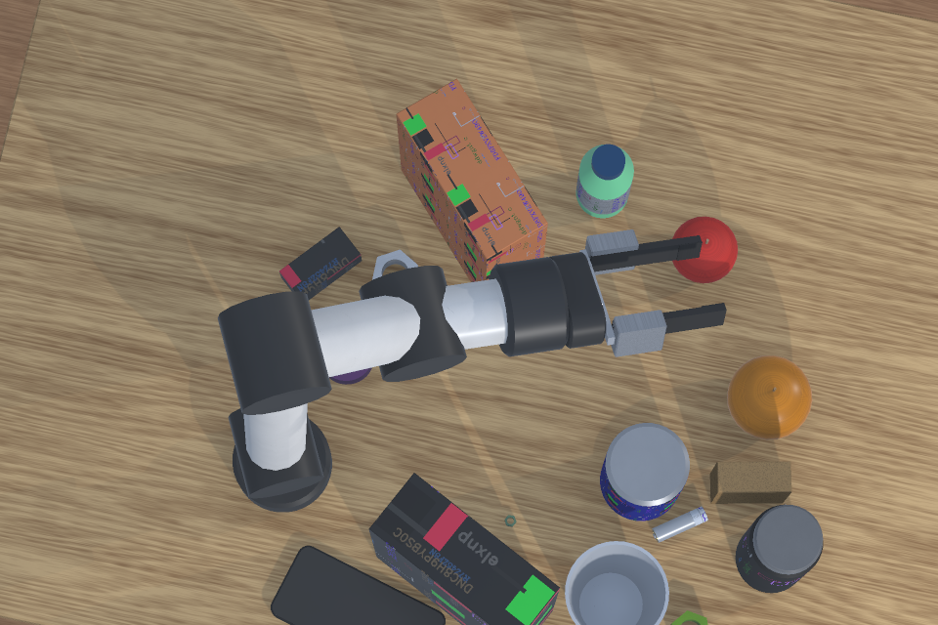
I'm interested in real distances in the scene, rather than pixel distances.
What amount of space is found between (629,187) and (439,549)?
1.344ft

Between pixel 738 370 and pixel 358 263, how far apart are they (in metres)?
0.366

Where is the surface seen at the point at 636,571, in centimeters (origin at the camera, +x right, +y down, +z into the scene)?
(15.0, 23.2, 244.4)

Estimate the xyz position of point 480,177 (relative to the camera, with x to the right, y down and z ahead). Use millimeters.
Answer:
(10, -117, 2357)

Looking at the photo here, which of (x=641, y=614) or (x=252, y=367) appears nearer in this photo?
(x=252, y=367)

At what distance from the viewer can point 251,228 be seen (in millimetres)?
2548

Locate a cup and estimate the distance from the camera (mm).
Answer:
[617, 586], 2476 mm

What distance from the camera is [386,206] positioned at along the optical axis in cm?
255.2

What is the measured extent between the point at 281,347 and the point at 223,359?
1.817 feet

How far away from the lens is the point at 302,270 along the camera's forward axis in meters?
2.509

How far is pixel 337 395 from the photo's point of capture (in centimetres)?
251.6

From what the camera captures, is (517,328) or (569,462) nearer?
(517,328)

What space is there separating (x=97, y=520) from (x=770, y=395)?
2.038 ft

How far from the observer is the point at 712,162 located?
8.403 feet

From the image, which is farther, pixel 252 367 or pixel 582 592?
pixel 582 592

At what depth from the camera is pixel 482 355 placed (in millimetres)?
2524

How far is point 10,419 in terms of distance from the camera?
251.1 centimetres

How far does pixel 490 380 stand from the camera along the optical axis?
251.9cm

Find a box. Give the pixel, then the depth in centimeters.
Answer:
(321, 264), 251.0 centimeters
